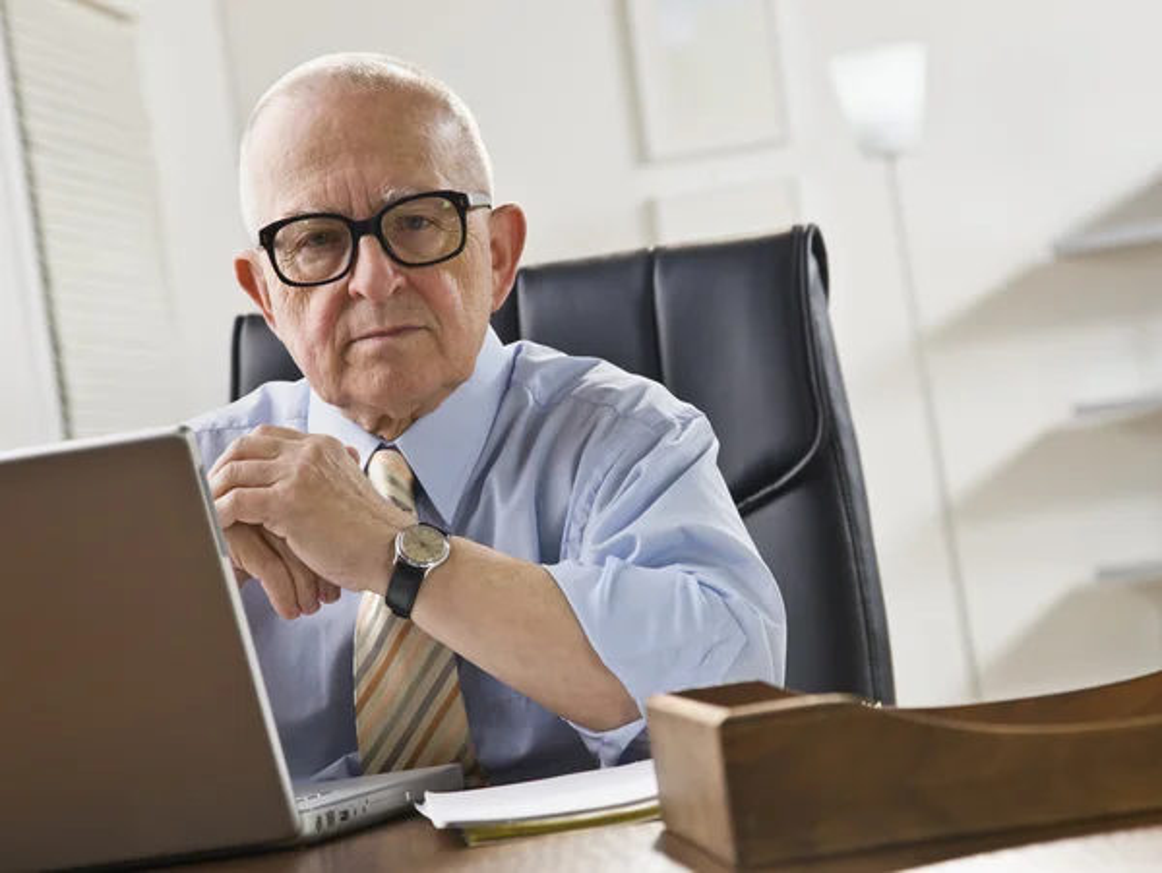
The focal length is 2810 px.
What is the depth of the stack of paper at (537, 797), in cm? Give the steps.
Endpoints: (429, 821), (658, 788)
True span ≈ 11.8 cm
Apparent span = √((658 − 429)² + (821 − 788)²) = 231 px
Distance from the camera = focal length × true span / apparent span = 2810 × 11.8 / 231 = 143.5 cm
